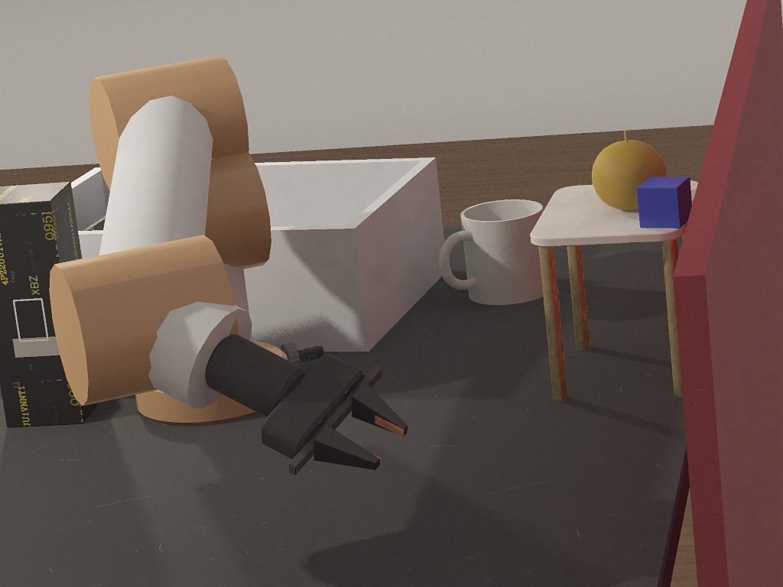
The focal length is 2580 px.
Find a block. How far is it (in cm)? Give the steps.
Location: (664, 202)
Edges: (664, 176), (664, 228)
Span in the image = 228 − 176 = 52 px
Physical span ≈ 4.5 cm
Distance from the camera = focal length × physical span ÷ span in the image = 2580 × 4.5 ÷ 52 = 223.3 cm
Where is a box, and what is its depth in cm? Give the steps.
Location: (27, 306)
Edges: (24, 185), (53, 425)
Span in the image = √((53 − 24)² + (425 − 185)²) = 242 px
Physical span ≈ 21.6 cm
Distance from the camera = focal length × physical span ÷ span in the image = 2580 × 21.6 ÷ 242 = 230.3 cm
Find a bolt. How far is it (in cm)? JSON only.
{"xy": [301, 353], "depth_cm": 237.7}
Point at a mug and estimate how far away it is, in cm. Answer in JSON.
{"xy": [497, 253], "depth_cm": 250.3}
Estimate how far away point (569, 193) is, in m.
2.307
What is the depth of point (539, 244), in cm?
218.0
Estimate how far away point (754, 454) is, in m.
1.957
